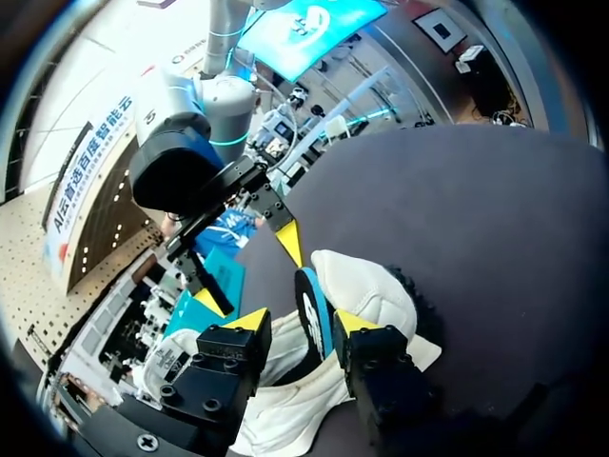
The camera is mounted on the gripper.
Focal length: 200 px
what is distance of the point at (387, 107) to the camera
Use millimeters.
It's roughly 2494 mm from the lens.

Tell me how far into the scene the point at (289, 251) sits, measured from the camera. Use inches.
About 6.5 in from the camera.

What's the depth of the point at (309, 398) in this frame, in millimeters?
96 mm, roughly.

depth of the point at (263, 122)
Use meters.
It's roughly 2.516 m from the lens.

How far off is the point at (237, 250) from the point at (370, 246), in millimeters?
~1206 mm

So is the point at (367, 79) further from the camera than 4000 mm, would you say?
No

